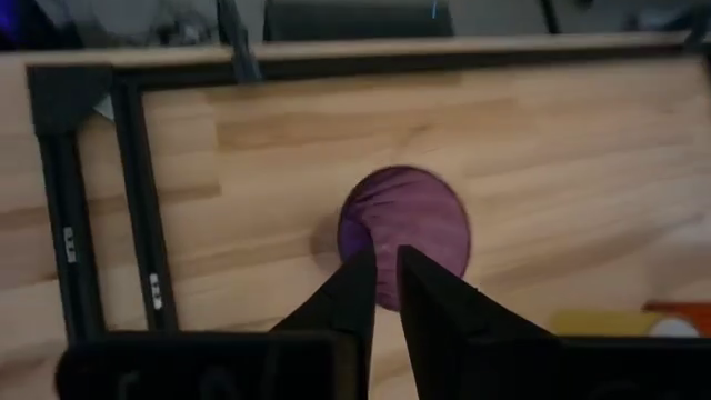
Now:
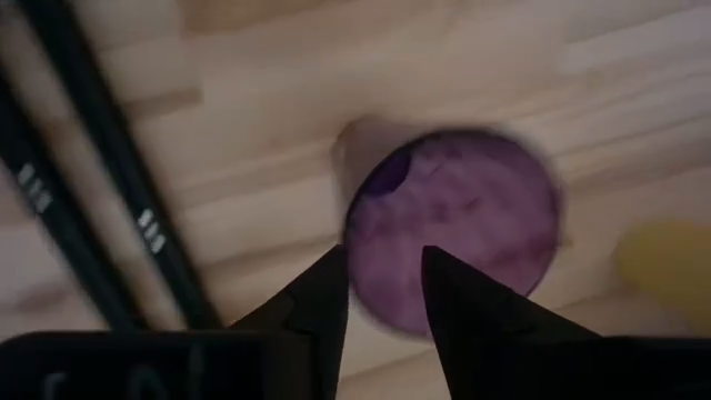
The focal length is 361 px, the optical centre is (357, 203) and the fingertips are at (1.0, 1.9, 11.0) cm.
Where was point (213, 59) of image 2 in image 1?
[235, 167]
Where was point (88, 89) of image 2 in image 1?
[144, 176]
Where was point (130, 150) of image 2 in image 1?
[159, 222]
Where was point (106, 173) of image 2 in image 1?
[133, 240]
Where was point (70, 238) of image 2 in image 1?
[82, 291]
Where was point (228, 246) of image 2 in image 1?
[216, 315]
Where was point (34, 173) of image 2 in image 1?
[72, 235]
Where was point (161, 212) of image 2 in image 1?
[166, 278]
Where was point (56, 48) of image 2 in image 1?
[132, 148]
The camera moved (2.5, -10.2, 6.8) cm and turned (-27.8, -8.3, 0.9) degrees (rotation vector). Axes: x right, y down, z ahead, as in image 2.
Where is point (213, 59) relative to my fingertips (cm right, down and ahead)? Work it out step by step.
Match in image 1: (235, 167)
Lens distortion: small
Without the rotation = (235, 167) rotated by (27.8, 8.3, -0.9) degrees = (273, -28)
Shift in y = -28 − 59 = -87 px
Pixels from centre = -28 − 203 = -231 px
Depth = (focal length × move down − pixels from centre × move ahead) ÷ shift = (361 × (-10.2) − (-231) × 6.8) ÷ (-87) = (-3682.2 − (-1570.8)) ÷ (-87) = -2111.4 ÷ (-87) = 24.3 cm
Right of the camera ≈ -9.8 cm
Down from the camera ≈ -9.8 cm
Offset = (right, down, depth) − fingertips = (-9.8, -9.8, 24.3) − (1.0, 1.9, 11.0) = (-10.8, -11.7, 13.3) cm
Would closing now pinch that exact spot? no
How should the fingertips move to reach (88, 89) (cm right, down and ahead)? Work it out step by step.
Match in image 1: (144, 176)
Lens distortion: small
Without the rotation = (144, 176) rotated by (27.8, 8.3, -0.9) degrees = (180, -9)
Shift in y = -9 − 89 = -98 px
Pixels from centre = -9 − 203 = -212 px
Depth = (focal length × move down − pixels from centre × move ahead) ÷ shift = (361 × (-10.2) − (-212) × 6.8) ÷ (-98) = (-3682.2 − (-1441.6)) ÷ (-98) = -2240.6 ÷ (-98) = 22.9 cm
Right of the camera ≈ -17.4 cm
Down from the camera ≈ -7.3 cm
Offset = (right, down, depth) − fingertips = (-17.4, -7.3, 22.9) − (1.0, 1.9, 11.0) = (-18.4, -9.2, 11.9) cm
Would closing now pinch that exact spot? no
